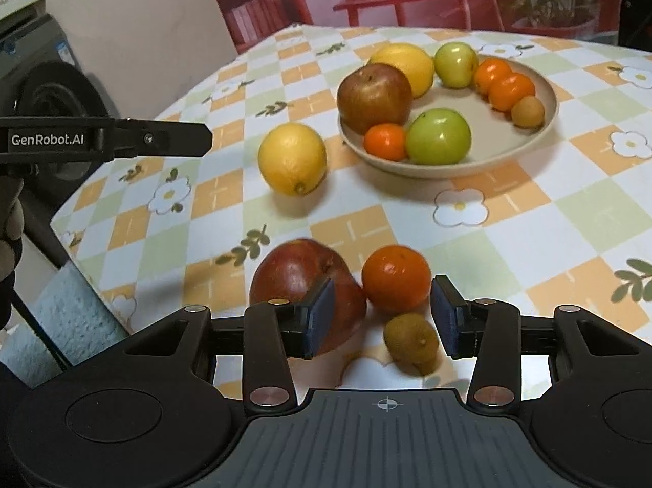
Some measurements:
> Say someone nudges the beige plate at 498,141 straight toward the middle of the picture. Would it slide right or left?
left
> Advising a photographer using on-camera flash on two matching objects: which risks being overexposed, the small orange at 395,277 or the lemon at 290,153?
the small orange
> For a vector drawn from the tangerine at 506,90 to the lemon in image coordinates, does its horizontal component point left or right?
left
> To make 'the small orange at 395,277 is ___ the camera than the lemon' false, which would you put in the blank, farther from or closer to?
farther from
> Would someone who claims the beige plate at 498,141 lies right of the image centre be mistaken?
no
> Which sideways nudge to the lemon is the risky one with the small orange at 395,277 nearby, left or right from the camera's view?
right
